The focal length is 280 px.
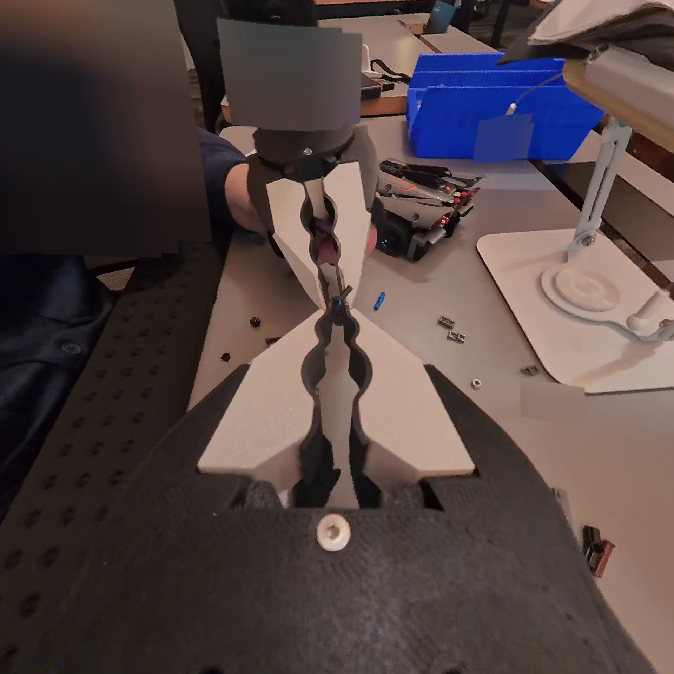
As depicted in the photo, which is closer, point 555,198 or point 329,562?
point 329,562

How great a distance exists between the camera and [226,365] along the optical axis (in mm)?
273

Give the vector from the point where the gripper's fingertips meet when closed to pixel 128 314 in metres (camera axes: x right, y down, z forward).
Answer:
(-0.212, -0.008, 0.134)

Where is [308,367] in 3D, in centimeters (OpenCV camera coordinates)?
(-1.0, 1.0, 9.5)

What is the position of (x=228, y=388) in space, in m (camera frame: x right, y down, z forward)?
(-0.032, 0.015, 0.084)

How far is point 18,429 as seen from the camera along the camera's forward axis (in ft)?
0.692

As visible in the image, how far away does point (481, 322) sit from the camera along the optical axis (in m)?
0.296

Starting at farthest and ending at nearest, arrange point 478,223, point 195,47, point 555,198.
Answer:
point 195,47, point 555,198, point 478,223

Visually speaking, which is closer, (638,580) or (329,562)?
(329,562)

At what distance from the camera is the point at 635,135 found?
156.3cm

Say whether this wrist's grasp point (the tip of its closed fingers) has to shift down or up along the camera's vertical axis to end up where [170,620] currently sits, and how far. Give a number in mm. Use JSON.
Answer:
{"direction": "down", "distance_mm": 55}

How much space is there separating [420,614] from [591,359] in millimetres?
318

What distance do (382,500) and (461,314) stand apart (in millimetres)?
201

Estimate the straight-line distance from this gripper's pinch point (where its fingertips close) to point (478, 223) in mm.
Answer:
347

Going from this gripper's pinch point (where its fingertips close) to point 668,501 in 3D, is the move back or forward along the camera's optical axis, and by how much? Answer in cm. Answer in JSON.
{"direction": "forward", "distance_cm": 4.7}

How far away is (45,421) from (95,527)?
10.7 cm

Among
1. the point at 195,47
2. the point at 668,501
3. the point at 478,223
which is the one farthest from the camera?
the point at 195,47

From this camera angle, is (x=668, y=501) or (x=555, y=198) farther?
(x=555, y=198)

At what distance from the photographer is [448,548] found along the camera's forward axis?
47 mm

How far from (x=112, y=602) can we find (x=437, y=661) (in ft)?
0.152

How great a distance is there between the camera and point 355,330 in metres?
0.114

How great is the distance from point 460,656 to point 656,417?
318 mm

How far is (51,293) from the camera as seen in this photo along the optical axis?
0.271 metres

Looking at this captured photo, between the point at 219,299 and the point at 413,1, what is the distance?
6.574 feet

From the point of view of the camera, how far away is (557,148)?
479 millimetres

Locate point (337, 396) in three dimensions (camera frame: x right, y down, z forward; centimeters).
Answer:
(0.1, 5.3, 25.2)

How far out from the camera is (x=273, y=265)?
0.358m
